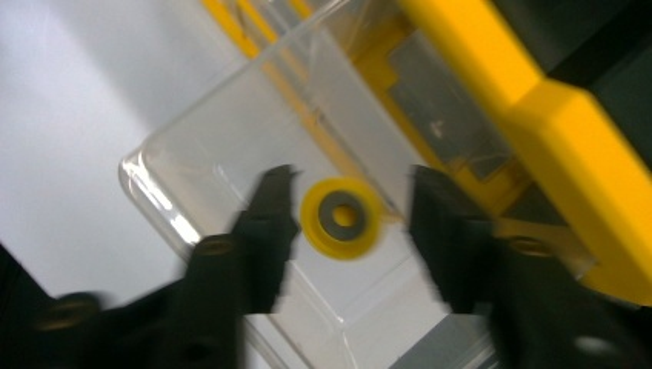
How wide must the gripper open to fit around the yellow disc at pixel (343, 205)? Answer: 2.1 centimeters.
